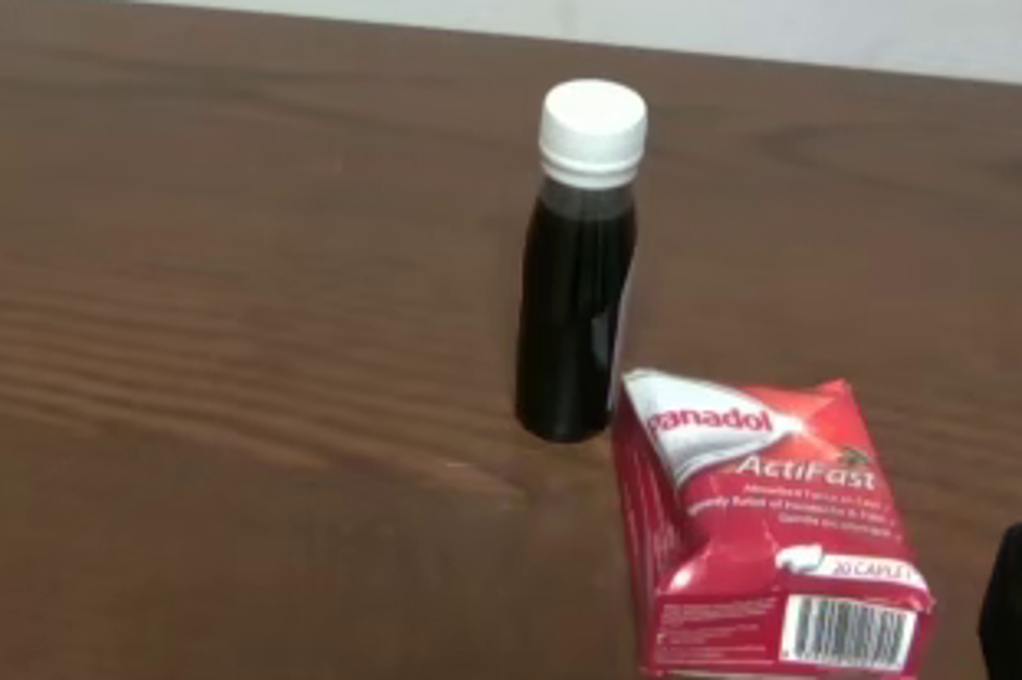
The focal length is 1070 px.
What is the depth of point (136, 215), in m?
0.457
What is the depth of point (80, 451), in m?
0.338
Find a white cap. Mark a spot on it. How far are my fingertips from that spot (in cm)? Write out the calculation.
Where the fingertips would meet: at (444, 588), depth ≈ 9.5 cm
White cap: at (589, 106), depth ≈ 30.2 cm
Forward = object depth - fingertip depth = 30.2 - 9.5 = 20.7 cm
Right of the fingertips ≈ 3.9 cm
Down from the fingertips ≈ -6.3 cm
Total distance = √(forward² + right² + down²) = √(20.7² + 3.9² + (-6.3)²) = 22.0 cm
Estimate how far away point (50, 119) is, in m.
0.531
